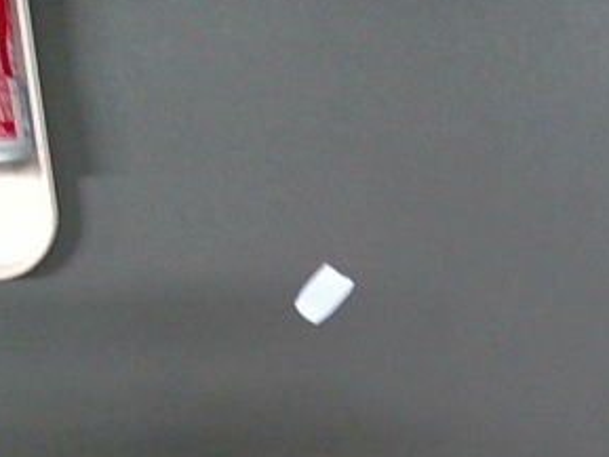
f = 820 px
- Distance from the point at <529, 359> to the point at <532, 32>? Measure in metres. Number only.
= 0.158
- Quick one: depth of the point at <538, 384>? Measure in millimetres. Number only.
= 399
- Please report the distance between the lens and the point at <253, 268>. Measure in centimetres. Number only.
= 41.7
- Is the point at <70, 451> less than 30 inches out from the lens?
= yes
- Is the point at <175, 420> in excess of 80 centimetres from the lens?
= no
